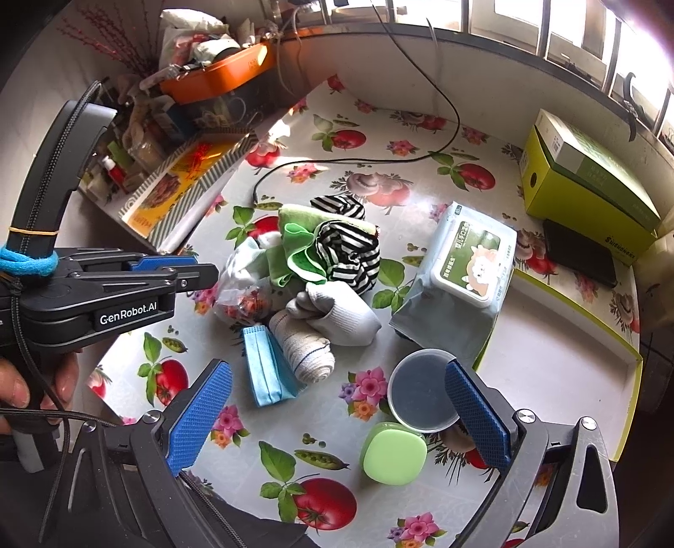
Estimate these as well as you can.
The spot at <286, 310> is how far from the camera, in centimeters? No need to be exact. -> About 24 cm from the camera.
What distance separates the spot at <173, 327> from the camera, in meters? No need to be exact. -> That's 0.32 m.
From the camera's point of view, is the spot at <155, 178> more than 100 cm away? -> No.
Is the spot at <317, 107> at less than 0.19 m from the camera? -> No.
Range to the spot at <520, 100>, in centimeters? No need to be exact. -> 29 cm from the camera.
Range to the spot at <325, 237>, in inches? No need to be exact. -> 10 in.
